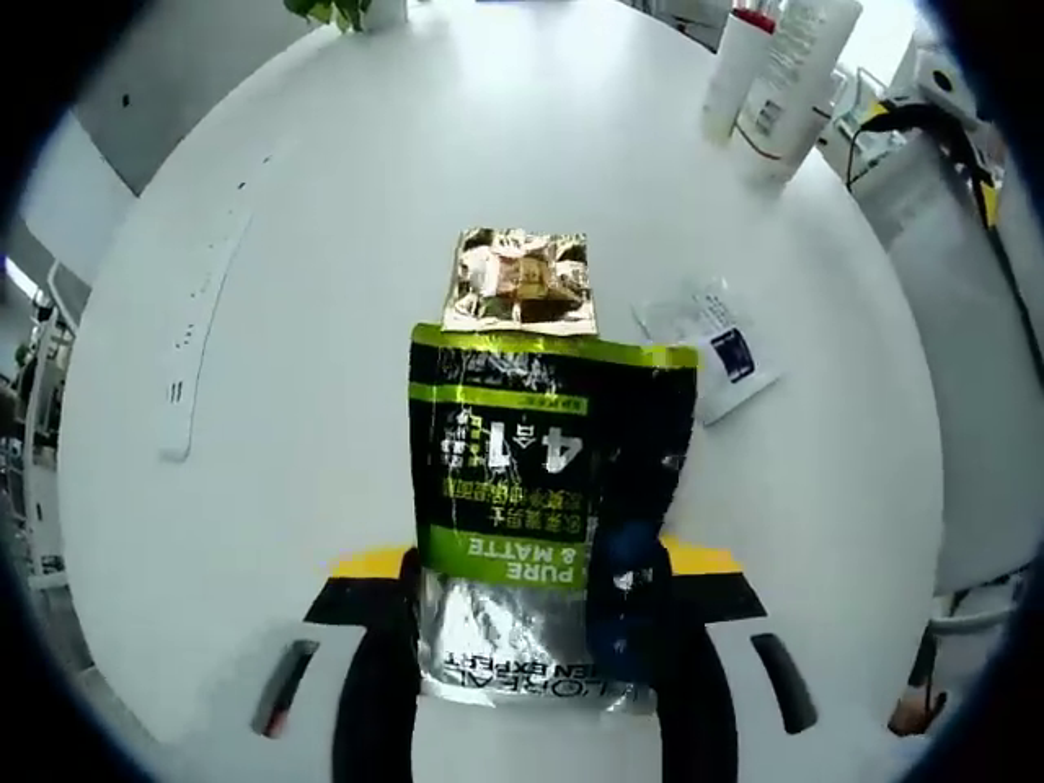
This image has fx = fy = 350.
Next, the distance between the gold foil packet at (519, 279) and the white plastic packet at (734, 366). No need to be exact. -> 4 inches.
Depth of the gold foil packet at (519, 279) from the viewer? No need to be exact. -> 6 inches.
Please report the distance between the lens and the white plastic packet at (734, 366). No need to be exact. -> 6 inches.
